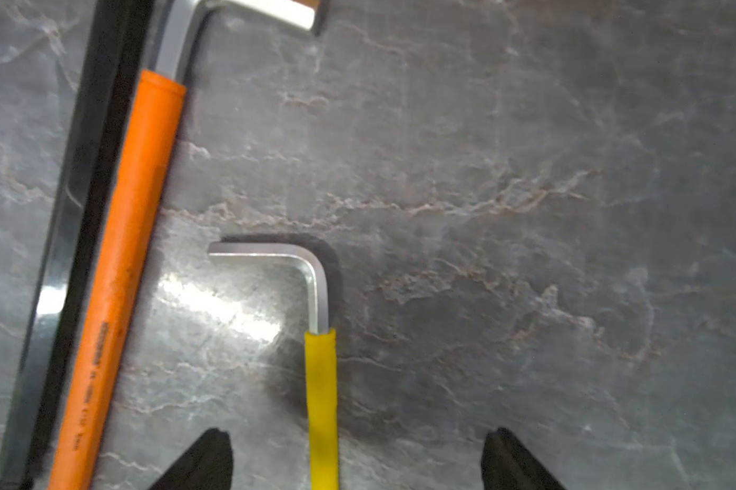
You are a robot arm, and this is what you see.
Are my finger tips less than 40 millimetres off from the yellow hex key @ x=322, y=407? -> yes
